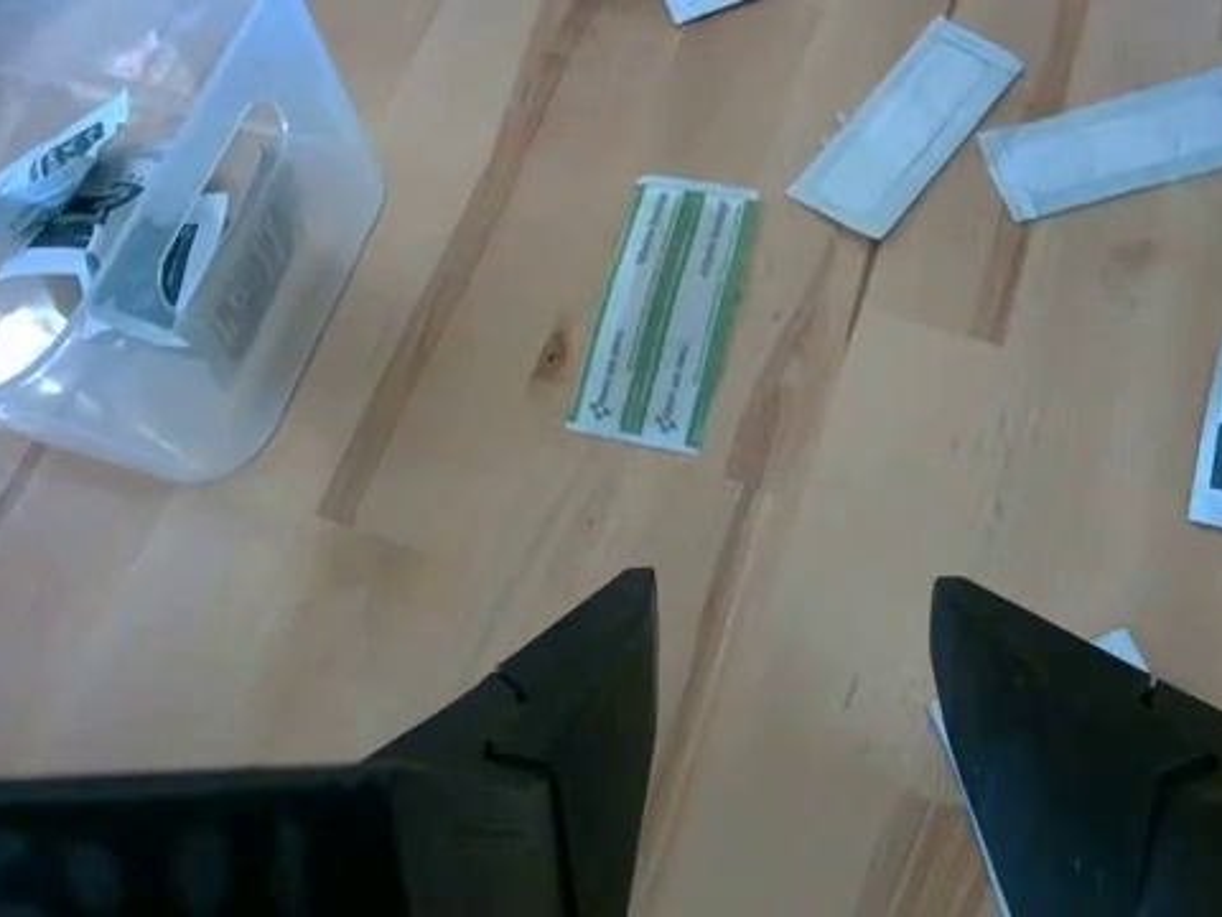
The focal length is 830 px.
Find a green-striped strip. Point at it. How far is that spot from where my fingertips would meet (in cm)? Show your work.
Where the fingertips would meet: pixel (806, 609), depth ≈ 11.0 cm
Green-striped strip: pixel (668, 345), depth ≈ 24.7 cm
Forward = object depth - fingertip depth = 24.7 - 11.0 = 13.7 cm
Right of the fingertips ≈ -2.9 cm
Down from the fingertips ≈ -5.5 cm
Straight-line distance = √(forward² + right² + down²) = √(13.7² + (-2.9)² + (-5.5)²) = 15.0 cm
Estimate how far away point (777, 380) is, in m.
0.243
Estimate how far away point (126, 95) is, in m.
0.261
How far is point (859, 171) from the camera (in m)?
0.264
